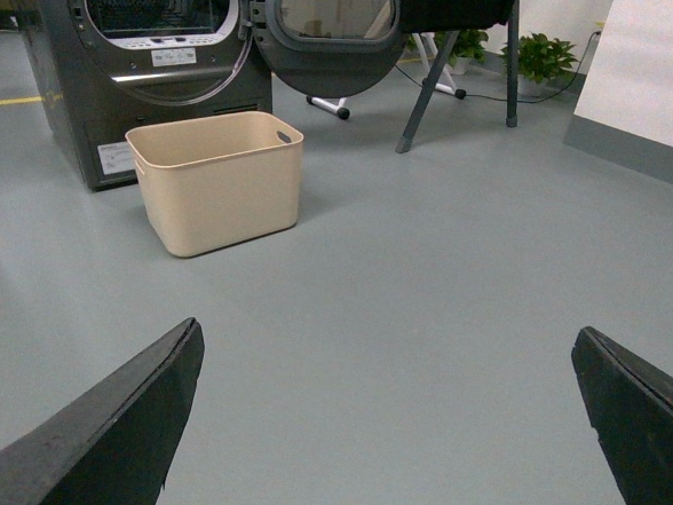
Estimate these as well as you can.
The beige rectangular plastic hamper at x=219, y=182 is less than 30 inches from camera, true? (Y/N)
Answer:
N
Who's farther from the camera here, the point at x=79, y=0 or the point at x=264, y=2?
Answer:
point at x=264, y=2
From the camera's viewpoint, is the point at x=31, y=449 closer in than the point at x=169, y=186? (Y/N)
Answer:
Y
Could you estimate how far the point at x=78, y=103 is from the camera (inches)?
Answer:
45.0
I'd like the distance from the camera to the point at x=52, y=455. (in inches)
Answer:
2.4
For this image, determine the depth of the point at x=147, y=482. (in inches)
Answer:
3.2
